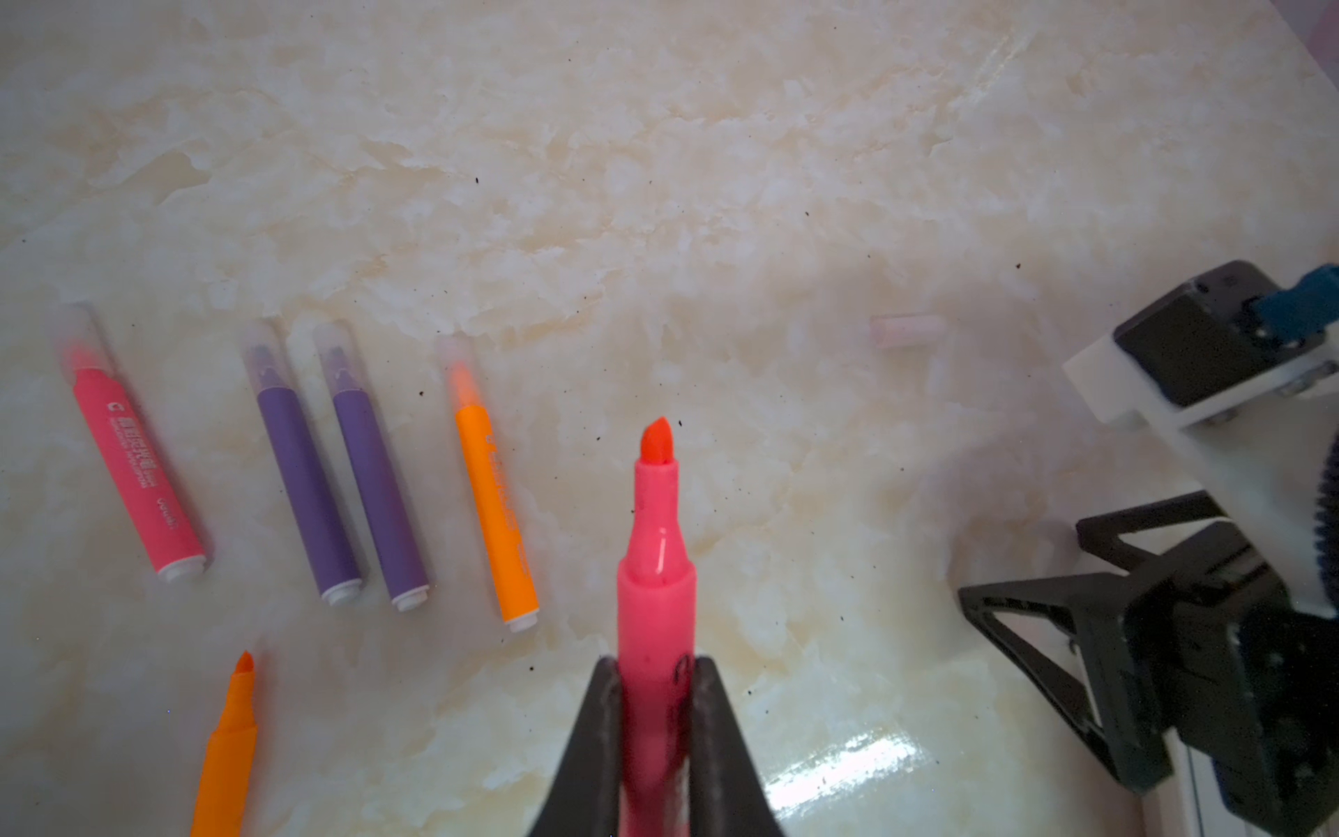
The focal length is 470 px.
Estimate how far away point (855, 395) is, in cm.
25.9
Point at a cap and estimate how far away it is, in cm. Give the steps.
Location: (341, 364)
Endpoints: (329, 322), (349, 390)
Apparent size = √((349 - 329)² + (390 - 322)²) = 71 px
Real size ≈ 3.4 cm
Distance = focal length × real size / apparent size = 470 × 3.4 / 71 = 22.5 cm
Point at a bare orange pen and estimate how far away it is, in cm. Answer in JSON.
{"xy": [225, 777], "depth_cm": 17.7}
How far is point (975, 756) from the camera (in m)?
0.21
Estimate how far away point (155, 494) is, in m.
0.20
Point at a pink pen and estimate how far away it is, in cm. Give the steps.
Location: (657, 573)
Endpoints: (618, 627), (694, 627)
Apparent size = 694 - 618 = 76 px
Real size ≈ 1.4 cm
Distance = focal length × real size / apparent size = 470 × 1.4 / 76 = 8.7 cm
